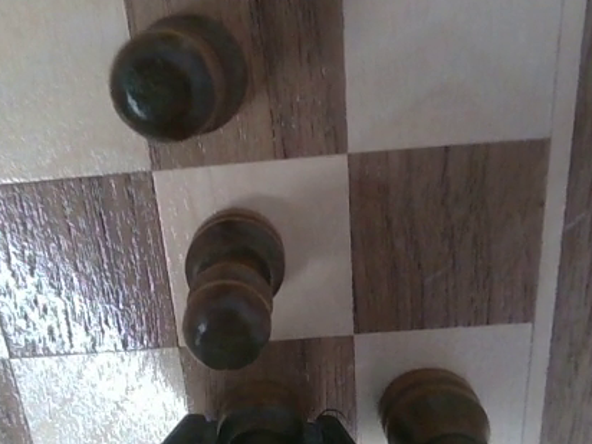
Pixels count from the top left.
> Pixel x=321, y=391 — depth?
9.8 cm
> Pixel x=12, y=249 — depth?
8.7 cm
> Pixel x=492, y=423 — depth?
10.1 cm
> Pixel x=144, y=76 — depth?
5.5 cm
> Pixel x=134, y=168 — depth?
8.4 cm
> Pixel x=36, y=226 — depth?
8.6 cm
